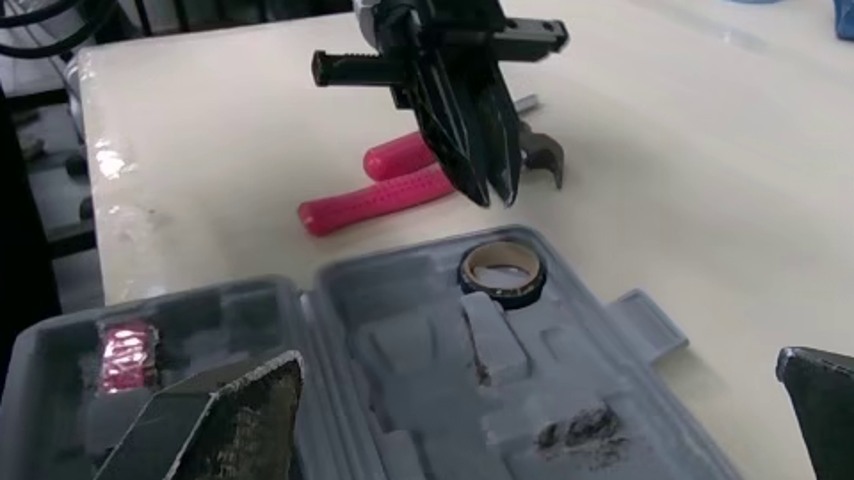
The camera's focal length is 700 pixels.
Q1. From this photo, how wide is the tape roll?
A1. approx. 41 mm

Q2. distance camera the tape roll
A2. approx. 344 mm

